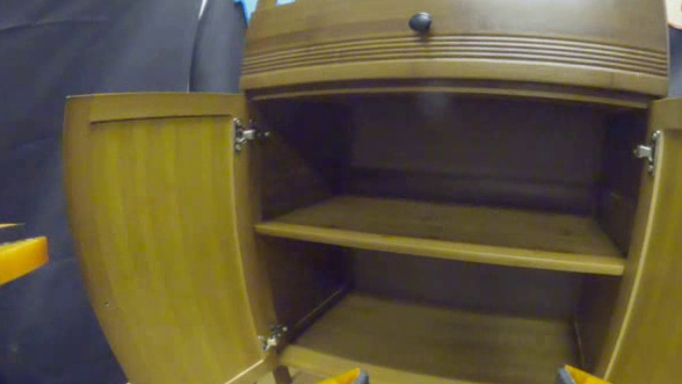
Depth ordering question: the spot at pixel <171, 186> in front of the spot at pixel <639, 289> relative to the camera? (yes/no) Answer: No
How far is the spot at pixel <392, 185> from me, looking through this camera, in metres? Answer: 0.819 m
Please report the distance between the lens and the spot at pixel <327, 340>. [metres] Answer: 0.676 m
